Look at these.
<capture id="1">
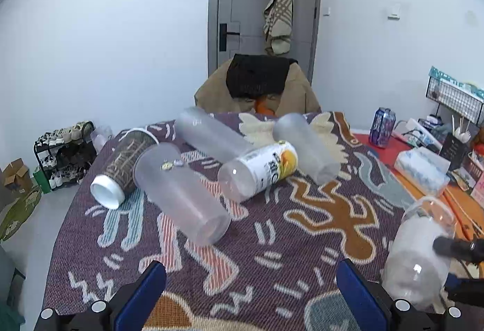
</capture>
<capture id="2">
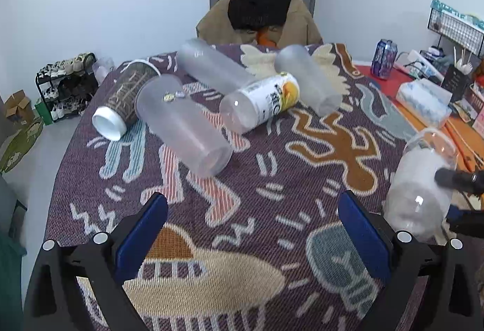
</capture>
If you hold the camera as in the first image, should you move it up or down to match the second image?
down

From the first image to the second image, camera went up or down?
down

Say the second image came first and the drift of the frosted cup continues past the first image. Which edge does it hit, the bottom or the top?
the bottom

